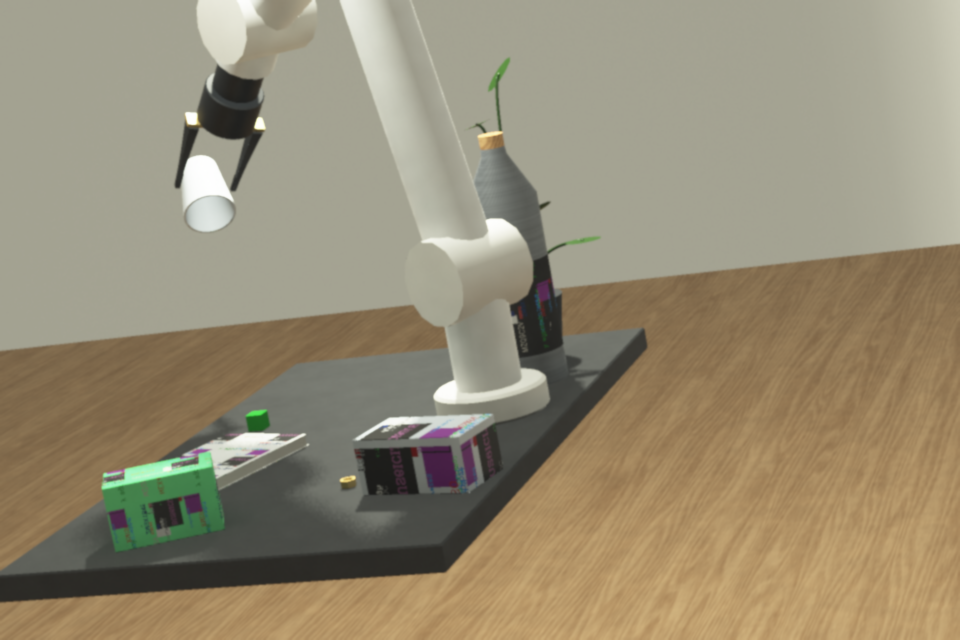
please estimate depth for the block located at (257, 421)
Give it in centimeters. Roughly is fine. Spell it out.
Two hundred seventy-one centimetres

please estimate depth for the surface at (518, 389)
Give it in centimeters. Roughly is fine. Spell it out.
Two hundred fifty-four centimetres

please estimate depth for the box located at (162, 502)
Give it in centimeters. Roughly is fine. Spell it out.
Two hundred thirty centimetres

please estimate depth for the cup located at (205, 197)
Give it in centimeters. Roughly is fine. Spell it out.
Two hundred ninety-six centimetres

